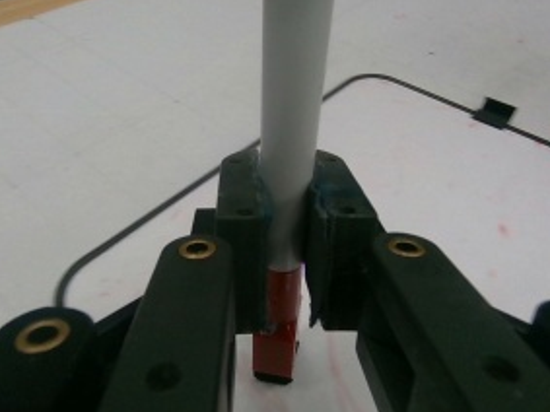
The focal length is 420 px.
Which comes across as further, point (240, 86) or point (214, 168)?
point (240, 86)

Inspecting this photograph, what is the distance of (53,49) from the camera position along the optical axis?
10.12 inches

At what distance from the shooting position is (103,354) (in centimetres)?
6.6

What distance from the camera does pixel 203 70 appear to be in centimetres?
24.7

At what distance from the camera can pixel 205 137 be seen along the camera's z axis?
0.204m

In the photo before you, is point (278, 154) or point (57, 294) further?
point (57, 294)

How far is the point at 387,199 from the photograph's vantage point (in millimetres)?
176

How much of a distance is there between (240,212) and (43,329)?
39mm

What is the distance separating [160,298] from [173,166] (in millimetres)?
133

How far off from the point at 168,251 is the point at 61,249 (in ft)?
0.327

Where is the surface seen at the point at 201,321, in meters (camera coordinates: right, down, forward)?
(-0.010, 0.016, 0.058)

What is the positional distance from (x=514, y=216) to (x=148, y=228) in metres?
0.145

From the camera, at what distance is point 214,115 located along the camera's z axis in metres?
0.216

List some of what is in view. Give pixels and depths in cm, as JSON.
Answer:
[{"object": "white marker", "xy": [292, 88], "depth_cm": 8.3}, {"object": "whiteboard", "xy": [475, 205], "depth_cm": 17.6}]

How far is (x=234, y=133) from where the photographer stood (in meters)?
0.207

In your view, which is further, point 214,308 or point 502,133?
point 502,133

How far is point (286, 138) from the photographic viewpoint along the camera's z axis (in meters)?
0.089

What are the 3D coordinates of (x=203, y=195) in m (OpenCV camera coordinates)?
(-0.030, -0.004, 0.172)
